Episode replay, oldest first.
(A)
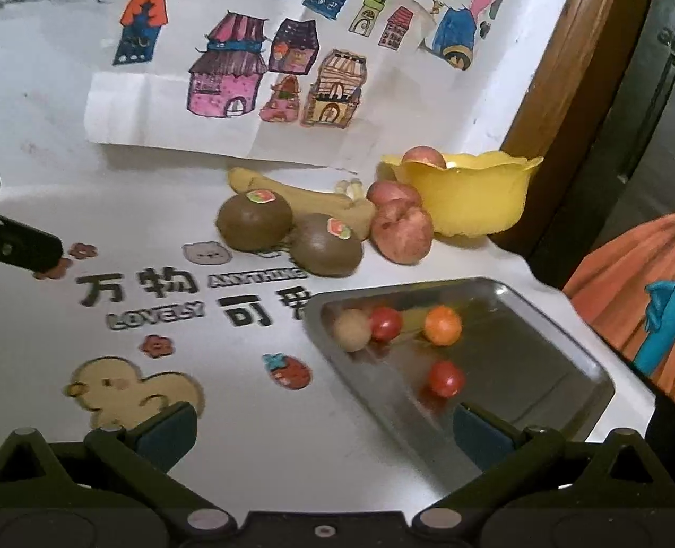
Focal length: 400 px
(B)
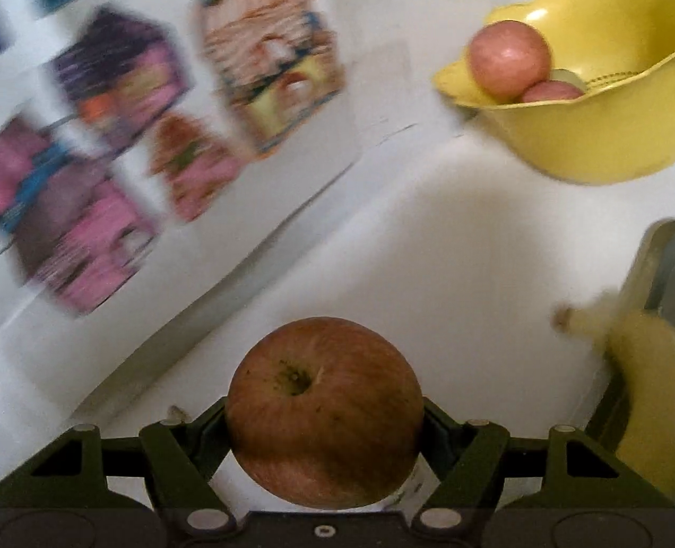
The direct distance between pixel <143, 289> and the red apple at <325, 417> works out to 15 cm.
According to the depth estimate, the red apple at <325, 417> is 10 cm from the camera.
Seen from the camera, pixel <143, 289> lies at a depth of 20 cm.
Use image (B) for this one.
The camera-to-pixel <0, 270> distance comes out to 15 cm.
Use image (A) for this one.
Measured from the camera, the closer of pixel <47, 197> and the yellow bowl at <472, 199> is pixel <47, 197>.
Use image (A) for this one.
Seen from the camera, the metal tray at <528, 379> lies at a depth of 31 cm.
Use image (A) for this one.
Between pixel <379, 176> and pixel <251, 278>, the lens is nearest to pixel <251, 278>.
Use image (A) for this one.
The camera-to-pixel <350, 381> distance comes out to 23 cm.
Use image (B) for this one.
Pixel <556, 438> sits 7 cm from the camera.
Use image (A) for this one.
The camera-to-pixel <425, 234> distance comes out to 38 cm.
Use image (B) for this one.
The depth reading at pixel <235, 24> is 17 cm.
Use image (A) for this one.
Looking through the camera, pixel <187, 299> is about 25 cm away.
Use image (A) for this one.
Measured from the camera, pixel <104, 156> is 32 cm away.
